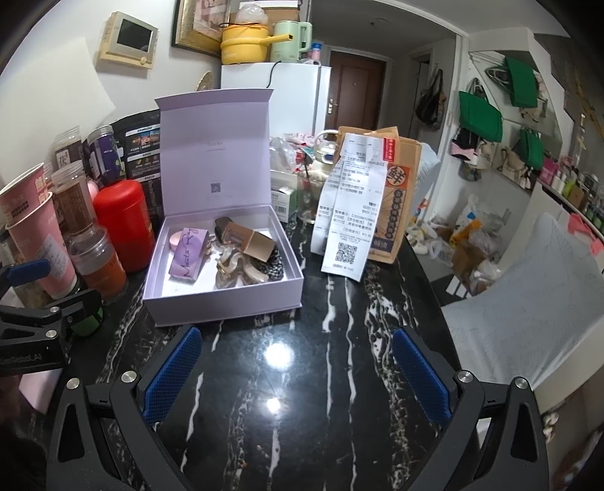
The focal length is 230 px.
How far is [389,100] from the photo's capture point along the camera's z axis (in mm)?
2792

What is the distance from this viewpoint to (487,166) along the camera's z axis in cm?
142.2

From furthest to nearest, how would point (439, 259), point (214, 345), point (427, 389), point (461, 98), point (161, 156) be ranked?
1. point (439, 259)
2. point (461, 98)
3. point (161, 156)
4. point (214, 345)
5. point (427, 389)

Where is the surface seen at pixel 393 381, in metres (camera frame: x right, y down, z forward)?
(0.123, 0.159, 0.251)

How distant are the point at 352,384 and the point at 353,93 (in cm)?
399.1

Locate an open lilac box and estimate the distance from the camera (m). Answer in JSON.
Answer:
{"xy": [227, 302], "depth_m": 0.292}

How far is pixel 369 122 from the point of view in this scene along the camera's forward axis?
10.664 feet

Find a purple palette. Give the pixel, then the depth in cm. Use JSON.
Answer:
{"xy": [189, 255], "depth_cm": 35.7}

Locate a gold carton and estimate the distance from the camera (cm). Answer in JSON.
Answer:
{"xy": [249, 240], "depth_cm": 33.1}

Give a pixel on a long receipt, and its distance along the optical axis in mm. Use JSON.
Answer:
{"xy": [355, 212], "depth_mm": 376}

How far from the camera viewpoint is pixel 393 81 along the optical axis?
2561mm

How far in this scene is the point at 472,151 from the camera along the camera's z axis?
131.0cm

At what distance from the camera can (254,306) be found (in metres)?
0.311

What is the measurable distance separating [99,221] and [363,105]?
12.986 feet

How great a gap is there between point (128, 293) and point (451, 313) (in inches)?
35.07

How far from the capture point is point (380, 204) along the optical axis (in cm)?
35.5

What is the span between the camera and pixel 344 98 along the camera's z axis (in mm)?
3054

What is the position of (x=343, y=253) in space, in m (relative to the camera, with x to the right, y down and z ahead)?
(0.079, -0.007, 0.393)

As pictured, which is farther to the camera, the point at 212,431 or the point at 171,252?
the point at 171,252

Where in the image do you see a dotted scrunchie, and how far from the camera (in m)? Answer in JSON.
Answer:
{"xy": [278, 264], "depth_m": 0.372}

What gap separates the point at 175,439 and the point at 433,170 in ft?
2.480

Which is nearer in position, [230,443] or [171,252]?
[230,443]

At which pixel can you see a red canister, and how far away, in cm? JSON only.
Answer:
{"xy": [121, 223], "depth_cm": 29.6}
